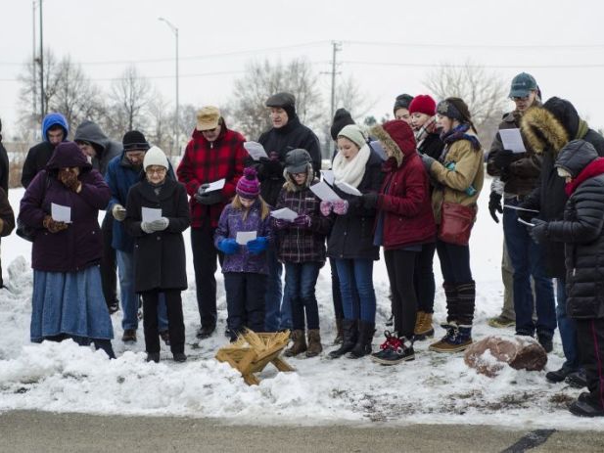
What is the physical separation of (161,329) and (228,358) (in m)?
2.24

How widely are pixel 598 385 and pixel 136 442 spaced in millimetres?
3202

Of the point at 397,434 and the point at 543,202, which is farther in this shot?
the point at 543,202

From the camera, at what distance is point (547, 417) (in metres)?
6.00

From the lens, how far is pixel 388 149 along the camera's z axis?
7.86 metres

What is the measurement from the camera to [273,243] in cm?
855

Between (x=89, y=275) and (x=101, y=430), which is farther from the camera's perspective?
(x=89, y=275)

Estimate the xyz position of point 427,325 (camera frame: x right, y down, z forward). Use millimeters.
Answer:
(1294, 1021, 8777)

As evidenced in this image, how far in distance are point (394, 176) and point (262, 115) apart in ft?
166

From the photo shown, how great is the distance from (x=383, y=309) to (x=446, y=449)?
14.9ft

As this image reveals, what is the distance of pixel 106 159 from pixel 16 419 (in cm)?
453

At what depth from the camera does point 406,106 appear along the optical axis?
9.82 meters

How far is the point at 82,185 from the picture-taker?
8.14 m

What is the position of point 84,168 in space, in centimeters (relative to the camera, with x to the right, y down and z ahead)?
(-210, -56, 825)

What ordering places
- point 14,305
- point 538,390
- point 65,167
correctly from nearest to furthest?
point 538,390, point 65,167, point 14,305

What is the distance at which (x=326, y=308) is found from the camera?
32.3 ft

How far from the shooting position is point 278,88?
64.8 meters

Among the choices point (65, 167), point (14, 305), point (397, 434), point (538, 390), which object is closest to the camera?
point (397, 434)

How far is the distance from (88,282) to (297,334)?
2084 mm

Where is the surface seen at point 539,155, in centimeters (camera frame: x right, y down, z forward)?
(204, -61, 727)

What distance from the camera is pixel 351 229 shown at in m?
8.06

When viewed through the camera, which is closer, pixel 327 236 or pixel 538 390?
pixel 538 390

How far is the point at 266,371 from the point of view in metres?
7.78
